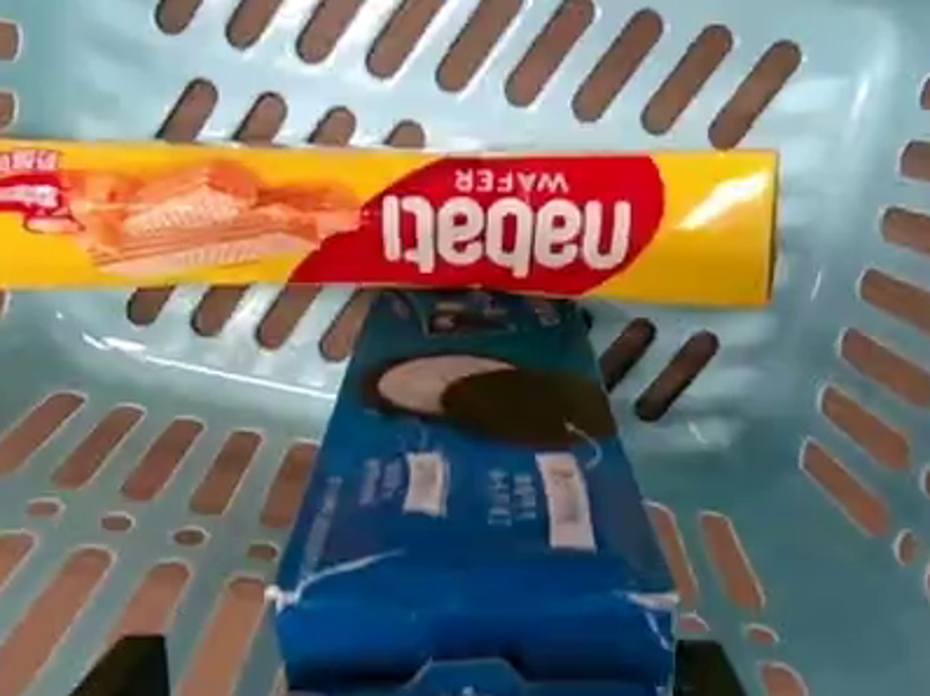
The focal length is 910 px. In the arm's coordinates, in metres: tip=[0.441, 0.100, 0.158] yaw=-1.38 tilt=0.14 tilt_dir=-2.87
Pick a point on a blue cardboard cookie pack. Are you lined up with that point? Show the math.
Blue cardboard cookie pack: pixel (475, 608)
Where the gripper would land: (425, 656)
Error right in the image: about 0.009 m
Error up in the image: about 0.020 m
Image right, in the arm's axes = (cos(yaw), sin(yaw)) = (cos(-1.38), sin(-1.38)) = (0.190, -0.982)
Image up, in the arm's axes = (-sin(yaw), cos(yaw)) = (0.982, 0.190)
Move = error right * image right + error up * image up = 0.009 * (0.190, -0.982) + 0.020 * (0.982, 0.190) = (0.021, -0.005) m
Target = tip + move = (0.441, 0.100) + (0.021, -0.005) = (0.462, 0.095) m
Distance to move = sqrt(0.021^2 + (-0.005)^2) = 0.022 m
Lined up (within 0.02 m)? 0.022 >= 0.02, so no
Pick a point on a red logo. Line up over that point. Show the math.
Red logo: pixel (505, 230)
Where the gripper would land: (425, 656)
Error right in the image: about 0.016 m
Error up in the image: about 0.066 m
Image right, in the arm's axes = (cos(yaw), sin(yaw)) = (cos(-1.38), sin(-1.38)) = (0.190, -0.982)
Image up, in the arm's axes = (-sin(yaw), cos(yaw)) = (0.982, 0.190)
Move = error right * image right + error up * image up = 0.016 * (0.190, -0.982) + 0.066 * (0.982, 0.190) = (0.068, -0.003) m
Target = tip + move = (0.441, 0.100) + (0.068, -0.003) = (0.509, 0.097) m
Distance to move = sqrt(0.068^2 + (-0.003)^2) = 0.068 m
Lined up already (within 0.02 m)? 0.068 >= 0.02, so no
